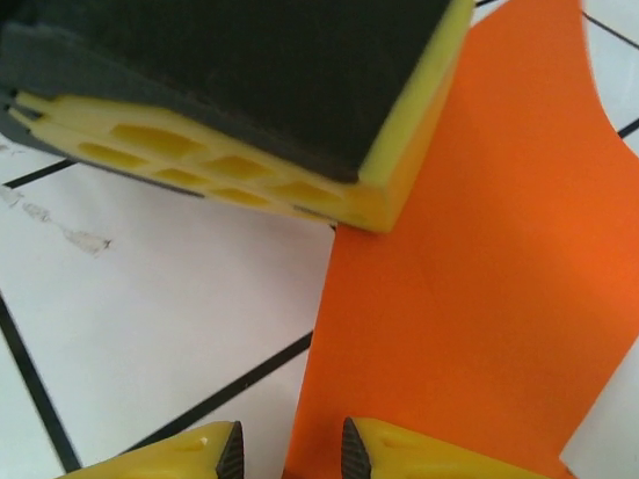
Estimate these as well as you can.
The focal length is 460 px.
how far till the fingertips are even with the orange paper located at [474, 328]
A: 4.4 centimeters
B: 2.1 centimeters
A
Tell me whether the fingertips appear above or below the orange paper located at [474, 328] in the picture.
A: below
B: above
A
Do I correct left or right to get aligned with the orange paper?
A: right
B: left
A
